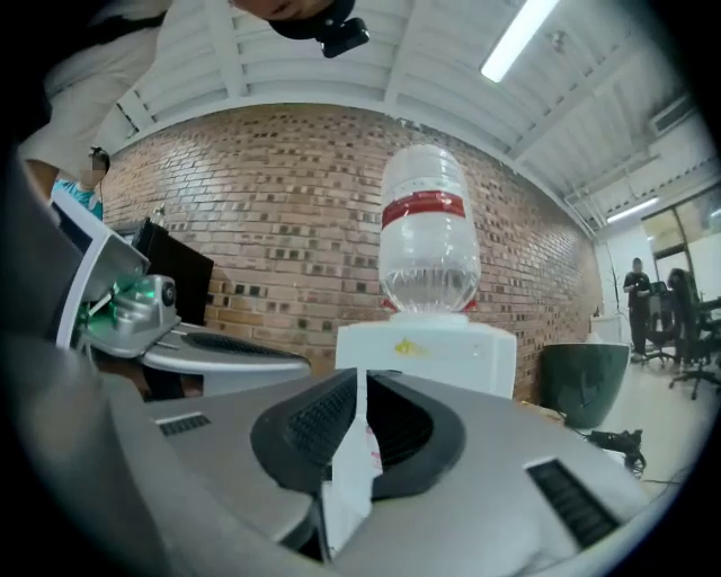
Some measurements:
How much distance separates the camera from point [429, 333], in centimeters? Roughly is fine. Digits only. 24
Judging by depth only, is point [293, 166] nearer to the viewer than point [296, 311]? nope
Give me the direct distance from point [348, 245] to point [296, 311]. (in centimeters) Roughly is fine. Digits only. 39
What depth does the camera see point [348, 245] at, in centimeters? Roughly is fine. Digits only. 80
Guess how far point [337, 201] is from the lens. (in centimeters) Roughly is fine. Digits only. 83
how far apart point [293, 166] and point [409, 330]
(in centimeters) Roughly is fine. Digits only. 105
